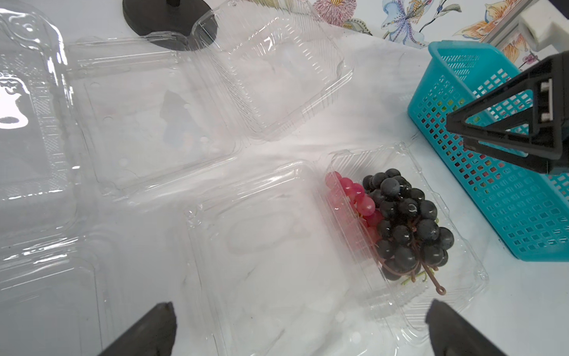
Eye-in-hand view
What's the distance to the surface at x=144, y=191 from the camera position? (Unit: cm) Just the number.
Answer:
23.7
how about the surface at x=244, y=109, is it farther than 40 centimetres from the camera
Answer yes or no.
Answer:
No
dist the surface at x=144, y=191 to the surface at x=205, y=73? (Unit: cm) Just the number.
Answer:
16.4
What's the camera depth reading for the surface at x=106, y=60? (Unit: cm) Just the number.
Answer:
29.0
